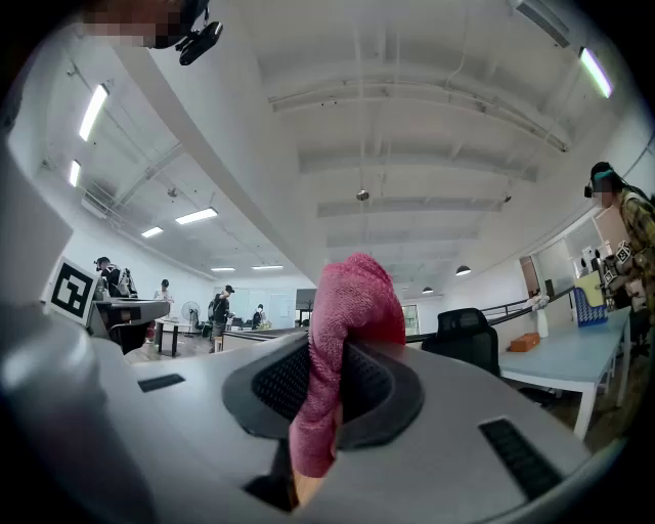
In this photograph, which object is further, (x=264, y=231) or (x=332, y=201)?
(x=332, y=201)

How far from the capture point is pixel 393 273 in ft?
18.569

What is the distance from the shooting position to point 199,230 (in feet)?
12.387

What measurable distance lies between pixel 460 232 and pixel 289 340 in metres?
5.854

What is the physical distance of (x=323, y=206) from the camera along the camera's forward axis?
3523mm

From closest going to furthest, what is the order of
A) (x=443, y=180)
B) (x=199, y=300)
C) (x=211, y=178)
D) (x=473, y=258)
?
(x=211, y=178), (x=443, y=180), (x=473, y=258), (x=199, y=300)

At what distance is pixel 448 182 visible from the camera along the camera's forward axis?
8.483ft

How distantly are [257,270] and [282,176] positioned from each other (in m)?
4.784

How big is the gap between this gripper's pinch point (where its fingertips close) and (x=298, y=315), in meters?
5.380

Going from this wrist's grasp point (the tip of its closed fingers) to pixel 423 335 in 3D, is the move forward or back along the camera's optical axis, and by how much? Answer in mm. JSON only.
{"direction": "forward", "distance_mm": 737}

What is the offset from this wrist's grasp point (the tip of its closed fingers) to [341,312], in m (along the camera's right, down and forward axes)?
(0.015, -0.020, -0.016)

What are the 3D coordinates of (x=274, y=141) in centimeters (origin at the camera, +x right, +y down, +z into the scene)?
(-66.8, -144.1, 160.9)

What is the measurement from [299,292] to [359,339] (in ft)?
18.252

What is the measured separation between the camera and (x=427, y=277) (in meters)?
5.610

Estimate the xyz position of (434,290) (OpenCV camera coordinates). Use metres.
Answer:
(4.128, 1.269, 5.317)

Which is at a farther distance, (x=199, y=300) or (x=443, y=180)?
(x=199, y=300)

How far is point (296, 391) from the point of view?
74mm

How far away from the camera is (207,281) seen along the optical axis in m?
5.391

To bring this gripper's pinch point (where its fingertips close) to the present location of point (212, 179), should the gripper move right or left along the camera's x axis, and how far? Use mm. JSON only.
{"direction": "left", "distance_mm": 946}

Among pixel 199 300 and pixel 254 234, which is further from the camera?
pixel 199 300

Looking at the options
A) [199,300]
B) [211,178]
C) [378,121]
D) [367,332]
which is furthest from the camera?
[199,300]

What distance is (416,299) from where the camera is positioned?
5484 millimetres

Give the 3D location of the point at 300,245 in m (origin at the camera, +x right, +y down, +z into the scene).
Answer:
(-0.490, -0.218, 2.655)

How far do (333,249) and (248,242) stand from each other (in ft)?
8.786

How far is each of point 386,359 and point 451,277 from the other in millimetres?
6814

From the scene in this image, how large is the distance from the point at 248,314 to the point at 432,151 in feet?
22.064

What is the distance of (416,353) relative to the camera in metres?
0.067
